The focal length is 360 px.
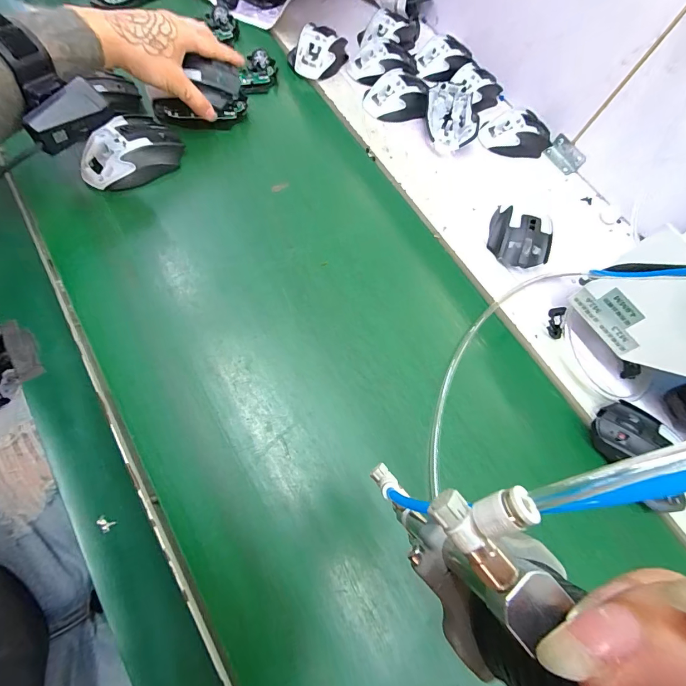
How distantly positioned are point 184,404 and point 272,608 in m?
0.18

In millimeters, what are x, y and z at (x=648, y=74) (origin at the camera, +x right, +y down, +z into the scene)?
(382, -335, 444)

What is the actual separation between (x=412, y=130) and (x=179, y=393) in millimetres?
488

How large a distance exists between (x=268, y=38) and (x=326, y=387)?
1.884 ft

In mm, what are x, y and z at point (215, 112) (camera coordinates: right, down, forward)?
(-160, -288, 444)

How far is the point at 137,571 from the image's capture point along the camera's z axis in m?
0.27

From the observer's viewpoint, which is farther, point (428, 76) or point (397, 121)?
point (428, 76)

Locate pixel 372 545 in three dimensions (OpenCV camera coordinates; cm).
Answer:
(2.6, 17.9, 31.4)

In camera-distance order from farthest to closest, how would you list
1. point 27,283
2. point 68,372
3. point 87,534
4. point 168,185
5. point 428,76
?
point 428,76 > point 168,185 > point 27,283 > point 68,372 > point 87,534

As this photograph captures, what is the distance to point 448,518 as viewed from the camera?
0.08m

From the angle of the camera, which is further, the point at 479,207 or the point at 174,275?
the point at 479,207

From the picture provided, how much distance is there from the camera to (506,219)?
45.3cm

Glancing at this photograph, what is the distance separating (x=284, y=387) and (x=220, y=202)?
23.9 cm

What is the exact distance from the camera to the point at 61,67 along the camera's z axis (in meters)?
0.32

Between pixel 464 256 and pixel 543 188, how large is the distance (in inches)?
8.30

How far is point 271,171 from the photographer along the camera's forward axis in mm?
454

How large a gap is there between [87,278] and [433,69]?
598 mm

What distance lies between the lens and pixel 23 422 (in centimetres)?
36.9

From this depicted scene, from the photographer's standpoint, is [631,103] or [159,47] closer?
[159,47]

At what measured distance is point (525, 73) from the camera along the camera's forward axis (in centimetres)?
56.0

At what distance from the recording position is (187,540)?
292 mm

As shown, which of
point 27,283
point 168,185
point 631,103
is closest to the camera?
point 27,283

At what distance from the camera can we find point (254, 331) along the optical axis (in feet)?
1.22
